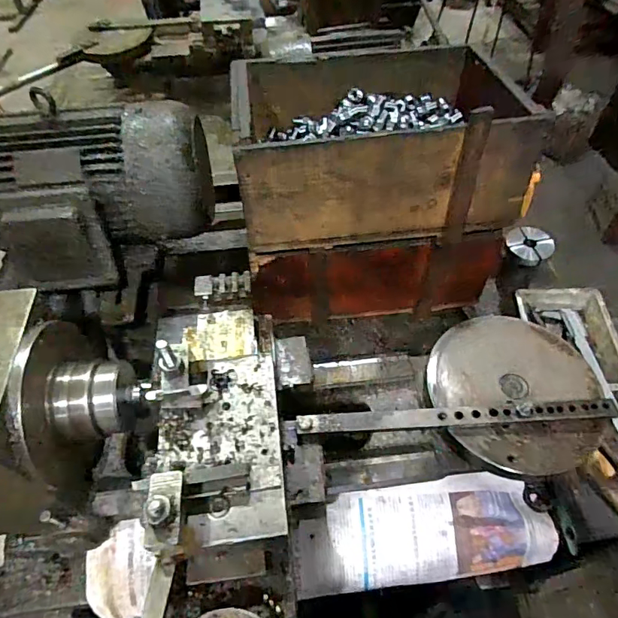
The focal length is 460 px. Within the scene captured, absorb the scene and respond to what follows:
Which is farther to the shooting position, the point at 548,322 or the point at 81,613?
the point at 548,322

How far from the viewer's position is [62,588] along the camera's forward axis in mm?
548

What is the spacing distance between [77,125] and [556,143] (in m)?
2.332

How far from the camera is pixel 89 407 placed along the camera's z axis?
1.318ft

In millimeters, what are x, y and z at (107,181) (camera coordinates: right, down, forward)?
(-261, -165, 599)

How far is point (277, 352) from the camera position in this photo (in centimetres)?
55.2

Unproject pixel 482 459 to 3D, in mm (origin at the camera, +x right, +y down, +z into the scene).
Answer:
(182, 158, 486)

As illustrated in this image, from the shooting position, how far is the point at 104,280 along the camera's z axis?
0.635 m

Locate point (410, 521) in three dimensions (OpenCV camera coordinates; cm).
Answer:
(11.7, 24.7, 53.8)

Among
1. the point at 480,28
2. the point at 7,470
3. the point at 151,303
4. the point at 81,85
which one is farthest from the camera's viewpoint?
the point at 480,28

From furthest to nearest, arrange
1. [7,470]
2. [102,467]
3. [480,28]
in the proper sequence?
[480,28], [102,467], [7,470]

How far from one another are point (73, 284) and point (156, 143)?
8.97 inches

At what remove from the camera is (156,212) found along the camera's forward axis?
0.630m

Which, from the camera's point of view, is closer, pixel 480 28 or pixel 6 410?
pixel 6 410

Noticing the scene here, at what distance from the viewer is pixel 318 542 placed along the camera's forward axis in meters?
0.535

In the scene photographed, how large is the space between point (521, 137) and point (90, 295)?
60.3cm

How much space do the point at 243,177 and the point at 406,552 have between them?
0.467 m

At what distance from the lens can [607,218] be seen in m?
1.851

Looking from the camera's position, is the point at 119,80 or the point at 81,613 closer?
the point at 81,613

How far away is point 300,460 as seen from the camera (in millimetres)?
473

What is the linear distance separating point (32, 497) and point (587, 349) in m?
0.696

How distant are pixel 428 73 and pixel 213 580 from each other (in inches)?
27.20

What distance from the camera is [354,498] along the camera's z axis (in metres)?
0.547
